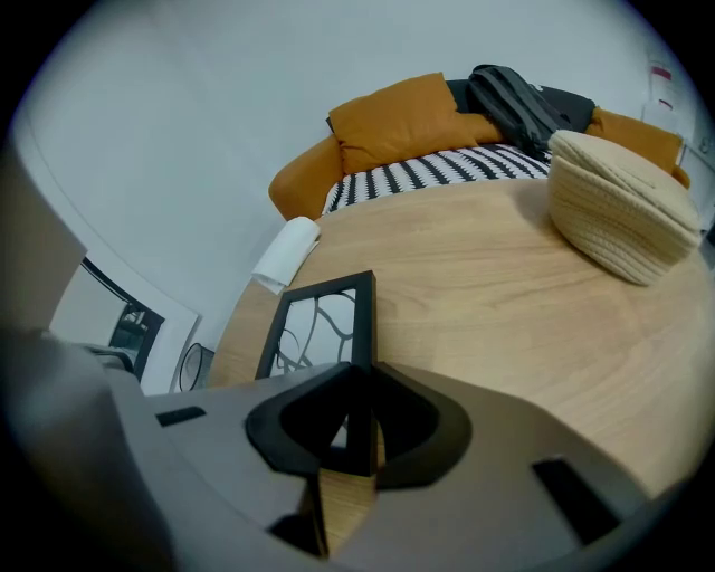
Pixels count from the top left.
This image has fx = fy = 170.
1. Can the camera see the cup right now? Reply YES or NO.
NO
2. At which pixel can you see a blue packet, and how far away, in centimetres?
not in frame
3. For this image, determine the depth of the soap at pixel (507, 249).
not in frame
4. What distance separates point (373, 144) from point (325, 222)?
49.2 cm
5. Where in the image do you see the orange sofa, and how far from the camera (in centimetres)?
(391, 134), 49.6 cm
